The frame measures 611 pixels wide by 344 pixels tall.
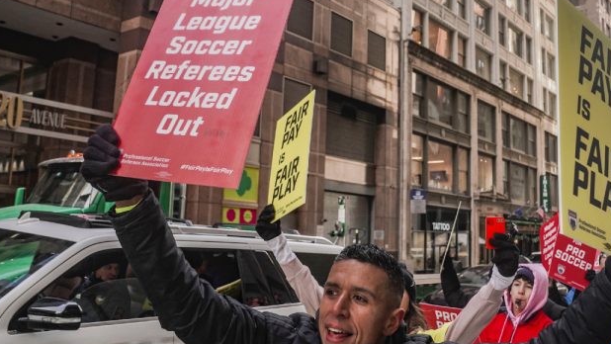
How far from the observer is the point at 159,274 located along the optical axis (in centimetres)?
177

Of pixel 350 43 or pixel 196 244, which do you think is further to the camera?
pixel 350 43

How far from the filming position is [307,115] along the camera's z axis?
12.0ft

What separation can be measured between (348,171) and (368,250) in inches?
834

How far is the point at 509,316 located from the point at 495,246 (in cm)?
161

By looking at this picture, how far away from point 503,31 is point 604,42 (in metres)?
36.3

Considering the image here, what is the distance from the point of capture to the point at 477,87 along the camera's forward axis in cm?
3147

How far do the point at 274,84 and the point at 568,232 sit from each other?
711 inches

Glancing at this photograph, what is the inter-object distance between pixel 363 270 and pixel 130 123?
1.23 metres

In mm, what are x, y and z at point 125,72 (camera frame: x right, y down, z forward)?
(-5709, -3140, 16046)

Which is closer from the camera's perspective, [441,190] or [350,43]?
[350,43]

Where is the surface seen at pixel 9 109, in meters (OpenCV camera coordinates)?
(-8.04, -1.70, 13.75)

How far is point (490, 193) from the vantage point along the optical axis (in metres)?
31.5

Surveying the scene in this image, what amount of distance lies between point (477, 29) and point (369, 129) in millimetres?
12866

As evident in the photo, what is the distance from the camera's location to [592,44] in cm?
238

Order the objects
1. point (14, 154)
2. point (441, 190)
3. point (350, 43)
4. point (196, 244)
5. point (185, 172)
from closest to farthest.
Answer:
point (185, 172), point (196, 244), point (14, 154), point (350, 43), point (441, 190)

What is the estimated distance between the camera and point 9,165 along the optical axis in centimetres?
1593

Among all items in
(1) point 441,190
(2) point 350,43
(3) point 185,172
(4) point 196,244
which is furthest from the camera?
(1) point 441,190

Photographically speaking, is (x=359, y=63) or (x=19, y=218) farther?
(x=359, y=63)

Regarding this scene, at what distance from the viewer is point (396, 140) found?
25209 millimetres

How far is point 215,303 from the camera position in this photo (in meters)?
1.89

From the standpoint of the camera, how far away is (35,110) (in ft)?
47.8

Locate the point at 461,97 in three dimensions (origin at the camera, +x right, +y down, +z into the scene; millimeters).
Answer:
(9369, -4485, 30480)
